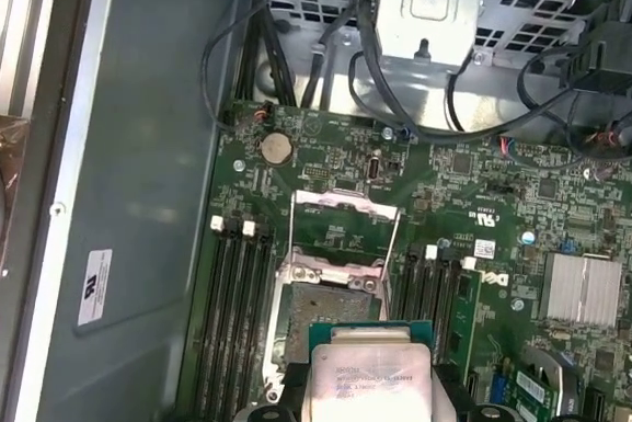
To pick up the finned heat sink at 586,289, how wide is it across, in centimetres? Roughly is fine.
Looks like 5cm.
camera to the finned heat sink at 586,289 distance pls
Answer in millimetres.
Maybe 271mm.
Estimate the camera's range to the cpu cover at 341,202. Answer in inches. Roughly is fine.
It's about 11in away.
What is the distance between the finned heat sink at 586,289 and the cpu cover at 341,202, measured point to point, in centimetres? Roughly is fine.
16cm
